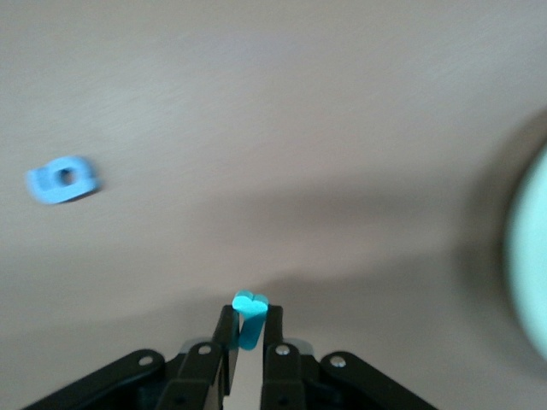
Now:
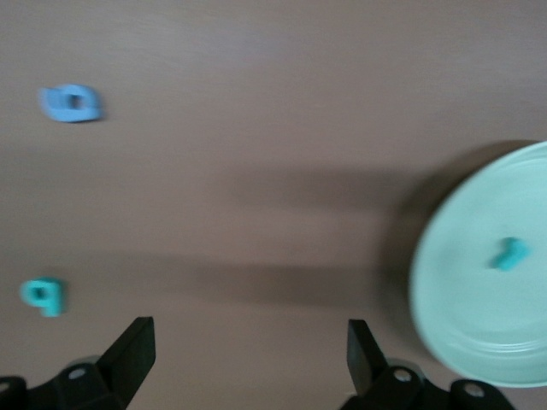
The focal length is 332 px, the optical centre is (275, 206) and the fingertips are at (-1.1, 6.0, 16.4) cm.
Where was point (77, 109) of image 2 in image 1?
[70, 185]
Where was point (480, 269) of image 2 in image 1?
out of view
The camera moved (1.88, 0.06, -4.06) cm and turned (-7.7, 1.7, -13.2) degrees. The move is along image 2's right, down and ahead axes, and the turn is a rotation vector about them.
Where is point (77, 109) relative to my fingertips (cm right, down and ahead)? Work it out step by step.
In image 1: (70, 185)
Lens distortion: small
Corrected for the turn = (70, 185) rotated by (7.7, -1.7, 13.2) degrees = (66, 89)
Shift in y = 89 − 109 = -20 px
Pixels from centre = 89 − 206 = -117 px
Depth = (focal length × move down − pixels from centre × move ahead) / shift = (332 × 0.06 − (-117) × (-4.06)) / (-20) = (19.92 − 475.02) / (-20) = -455.1 / (-20) = 22.8 cm
Right of the camera ≈ -13.8 cm
Down from the camera ≈ -6.7 cm
Offset = (right, down, depth) − fingertips = (-13.8, -6.7, 22.8) − (-1.1, 6.0, 16.4) = (-12.7, -12.7, 6.4) cm
Is that point where the fingertips would close? no
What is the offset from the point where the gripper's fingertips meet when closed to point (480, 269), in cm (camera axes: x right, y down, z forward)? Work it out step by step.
In image 1: out of view, so can't triangulate
Depth by eye ≈ 25.8 cm
Right of the camera ≈ 16.1 cm
Down from the camera ≈ 5.0 cm
Offset = (right, down, depth) − fingertips = (16.1, 5.0, 25.8) − (-1.1, 6.0, 16.4) = (17.2, -1.0, 9.4) cm
Is that point where the fingertips would close? no
